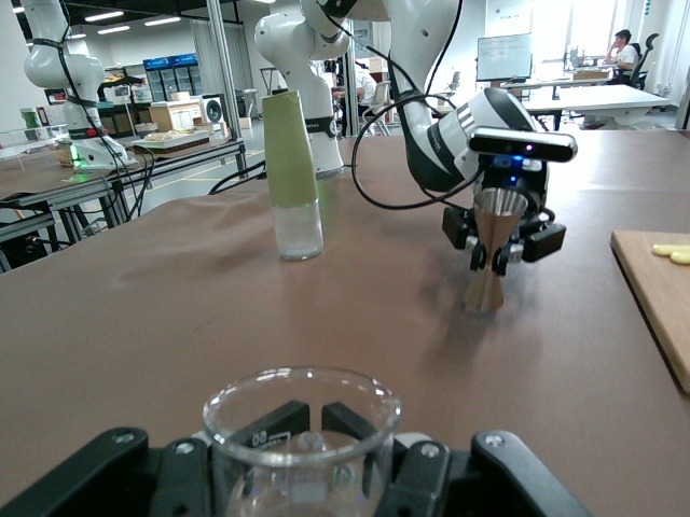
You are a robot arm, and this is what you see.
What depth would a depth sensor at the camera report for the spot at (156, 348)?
about 44.2 cm
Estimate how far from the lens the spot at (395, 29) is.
about 61.2 cm
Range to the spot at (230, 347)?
about 43.4 cm
